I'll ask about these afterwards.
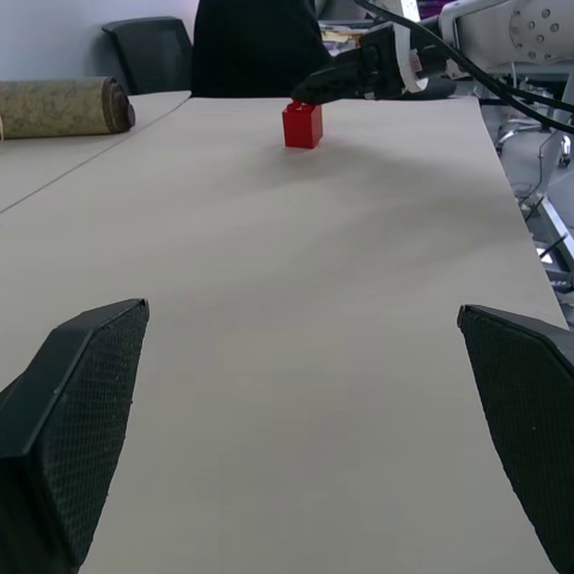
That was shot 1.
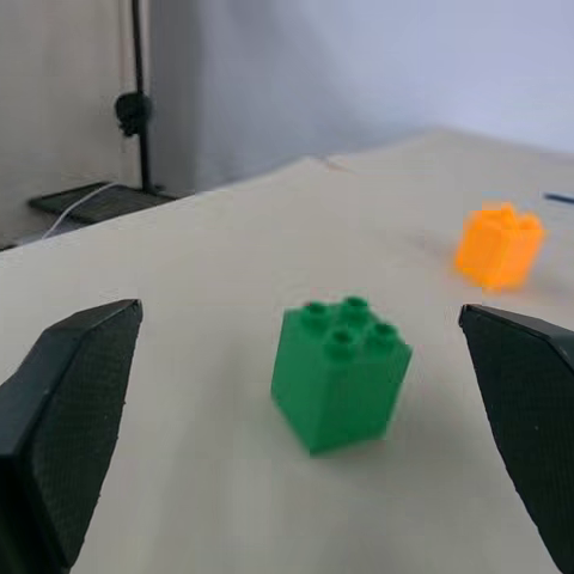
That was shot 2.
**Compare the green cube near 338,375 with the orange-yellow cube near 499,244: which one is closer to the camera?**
the green cube

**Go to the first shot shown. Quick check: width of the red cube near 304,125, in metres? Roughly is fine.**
0.04 metres

